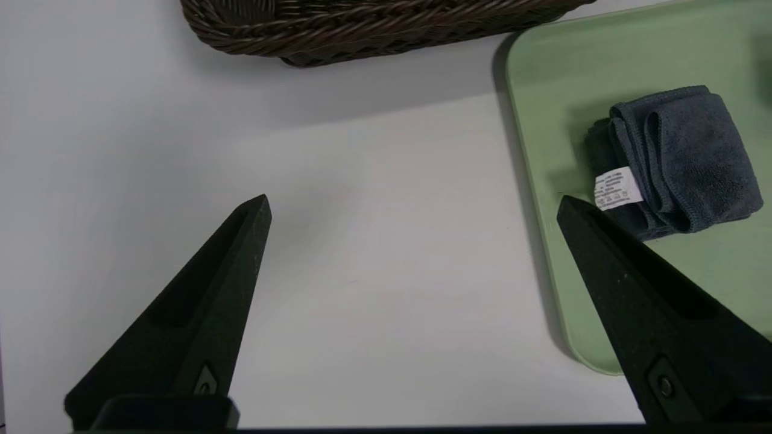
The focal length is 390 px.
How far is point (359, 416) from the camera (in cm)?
28.6
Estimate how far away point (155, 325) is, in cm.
7.3
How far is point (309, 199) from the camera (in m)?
0.306
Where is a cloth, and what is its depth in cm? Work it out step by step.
Pixel: (678, 160)
Edges: (594, 184), (743, 144)
Apparent size = √((743 − 594)² + (184 − 144)²) = 154 px
Physical size ≈ 10.1 cm
Depth = focal length × physical size / apparent size = 390 × 10.1 / 154 = 25.6 cm
